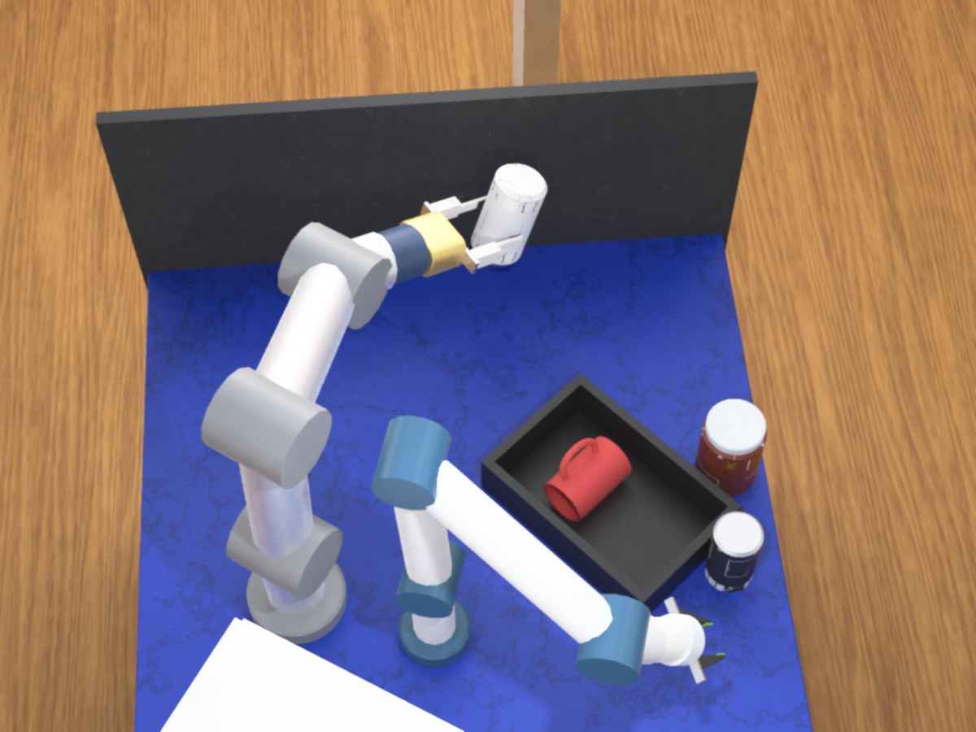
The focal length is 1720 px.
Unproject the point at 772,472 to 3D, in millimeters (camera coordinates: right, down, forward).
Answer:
(534, 199, 3236)

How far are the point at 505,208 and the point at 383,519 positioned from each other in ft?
1.532

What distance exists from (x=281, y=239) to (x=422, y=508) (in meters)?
0.801

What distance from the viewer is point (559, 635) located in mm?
2318

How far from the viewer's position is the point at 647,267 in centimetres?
263.0

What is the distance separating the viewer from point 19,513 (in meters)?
3.198

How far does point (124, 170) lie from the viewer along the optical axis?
241.8 cm

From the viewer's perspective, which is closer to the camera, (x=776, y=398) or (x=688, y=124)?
(x=688, y=124)

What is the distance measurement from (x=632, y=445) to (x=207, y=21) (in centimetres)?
184.3

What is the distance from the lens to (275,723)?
1.707 m

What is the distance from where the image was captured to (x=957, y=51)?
3.776 metres

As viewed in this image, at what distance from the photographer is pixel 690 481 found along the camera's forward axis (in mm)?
2372

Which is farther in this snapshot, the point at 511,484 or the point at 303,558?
the point at 511,484

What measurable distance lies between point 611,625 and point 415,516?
0.252m

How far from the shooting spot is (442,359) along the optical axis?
2546mm

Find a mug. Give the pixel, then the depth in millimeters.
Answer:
(586, 477), 2363 millimeters

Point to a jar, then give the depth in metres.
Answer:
[732,446], 2.313 metres

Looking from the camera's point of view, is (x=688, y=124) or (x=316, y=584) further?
(x=688, y=124)

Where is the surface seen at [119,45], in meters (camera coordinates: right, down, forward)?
(-0.811, -0.707, 3.796)
